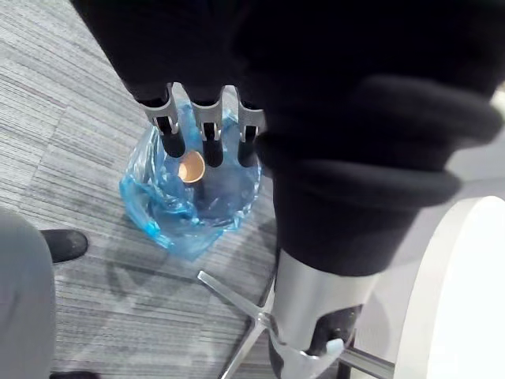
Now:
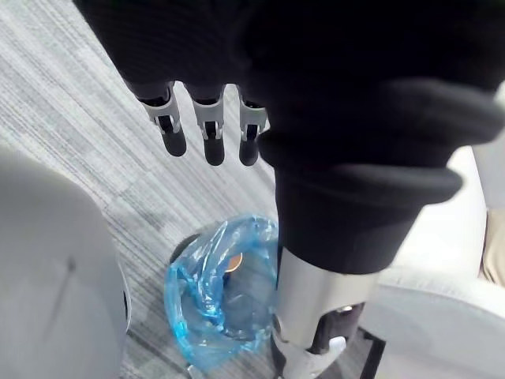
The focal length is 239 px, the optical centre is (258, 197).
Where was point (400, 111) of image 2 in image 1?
on the gripper
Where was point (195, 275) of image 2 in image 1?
[149, 181]
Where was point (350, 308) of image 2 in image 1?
on the gripper
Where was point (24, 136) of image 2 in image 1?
out of view
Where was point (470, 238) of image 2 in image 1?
hidden
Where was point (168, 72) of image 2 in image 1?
on the gripper
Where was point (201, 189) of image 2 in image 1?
[137, 111]
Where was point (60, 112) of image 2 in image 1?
out of view
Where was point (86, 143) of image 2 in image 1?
out of view
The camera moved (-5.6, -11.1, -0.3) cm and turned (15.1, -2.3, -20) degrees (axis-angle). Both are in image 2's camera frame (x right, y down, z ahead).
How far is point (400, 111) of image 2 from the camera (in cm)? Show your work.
Same point in image 1: it moves with the camera, so can't triangulate
Depth ≈ 4.7 cm
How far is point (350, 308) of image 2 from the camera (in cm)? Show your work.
Same point in image 1: it moves with the camera, so can't triangulate
Depth ≈ 8.3 cm
